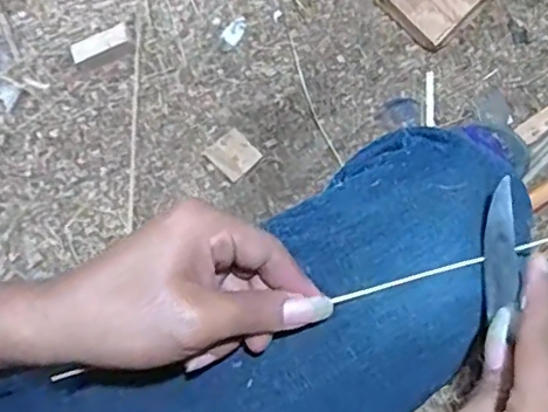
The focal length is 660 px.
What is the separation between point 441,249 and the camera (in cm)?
35.4

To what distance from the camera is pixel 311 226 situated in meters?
0.393

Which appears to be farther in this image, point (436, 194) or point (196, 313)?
point (436, 194)

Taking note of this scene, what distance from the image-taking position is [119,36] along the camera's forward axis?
0.972 meters

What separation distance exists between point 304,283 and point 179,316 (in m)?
0.067

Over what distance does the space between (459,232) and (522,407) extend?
0.331ft

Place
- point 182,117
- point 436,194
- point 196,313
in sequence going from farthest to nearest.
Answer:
point 182,117 → point 436,194 → point 196,313

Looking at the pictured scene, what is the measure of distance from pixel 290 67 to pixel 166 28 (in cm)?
19.0

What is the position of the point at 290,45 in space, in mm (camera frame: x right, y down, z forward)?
(26, -228, 942)

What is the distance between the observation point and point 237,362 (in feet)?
1.230

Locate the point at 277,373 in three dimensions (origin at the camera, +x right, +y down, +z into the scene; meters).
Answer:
(0.004, 0.092, 0.370)

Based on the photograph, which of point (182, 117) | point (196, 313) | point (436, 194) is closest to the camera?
point (196, 313)

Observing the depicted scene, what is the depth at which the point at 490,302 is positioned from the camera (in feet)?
1.139

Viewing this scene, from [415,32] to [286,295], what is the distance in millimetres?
683

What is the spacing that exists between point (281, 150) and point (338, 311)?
1.946ft

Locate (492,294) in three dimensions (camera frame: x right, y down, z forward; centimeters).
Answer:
(11.9, 4.8, 34.7)

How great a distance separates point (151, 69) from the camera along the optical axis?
956 mm

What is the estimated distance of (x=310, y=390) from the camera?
1.215 ft

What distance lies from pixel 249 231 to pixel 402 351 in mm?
109

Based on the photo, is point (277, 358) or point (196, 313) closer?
point (196, 313)

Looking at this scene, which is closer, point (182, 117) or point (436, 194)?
point (436, 194)

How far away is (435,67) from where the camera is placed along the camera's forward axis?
92.6 cm

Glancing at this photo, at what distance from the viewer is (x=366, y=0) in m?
0.952
